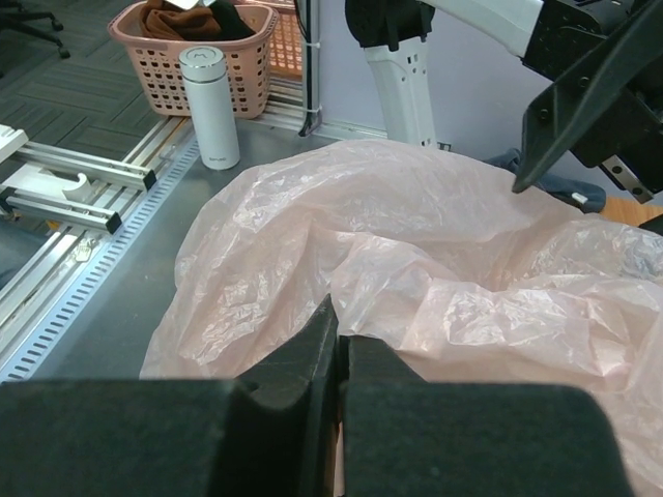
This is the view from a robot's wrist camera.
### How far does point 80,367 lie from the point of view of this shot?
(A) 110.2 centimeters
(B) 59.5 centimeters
(B) 59.5 centimeters

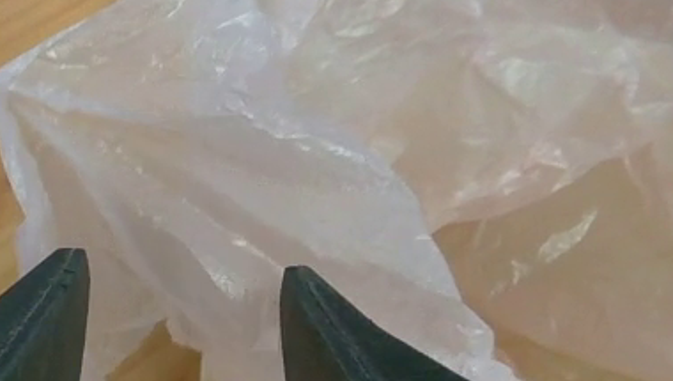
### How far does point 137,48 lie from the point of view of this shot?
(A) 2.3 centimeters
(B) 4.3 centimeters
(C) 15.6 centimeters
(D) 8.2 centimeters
(C) 15.6 centimeters

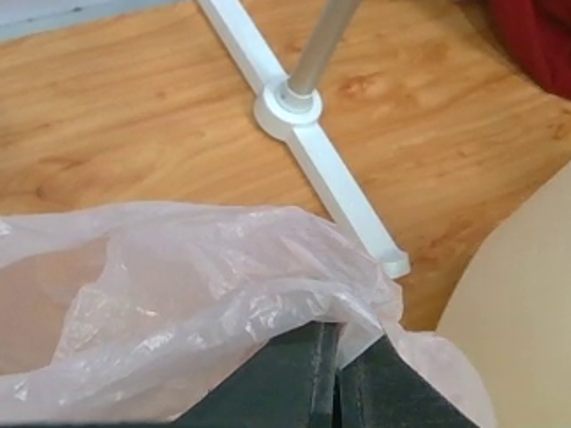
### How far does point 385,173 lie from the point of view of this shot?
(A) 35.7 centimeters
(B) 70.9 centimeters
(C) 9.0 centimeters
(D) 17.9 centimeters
(B) 70.9 centimeters

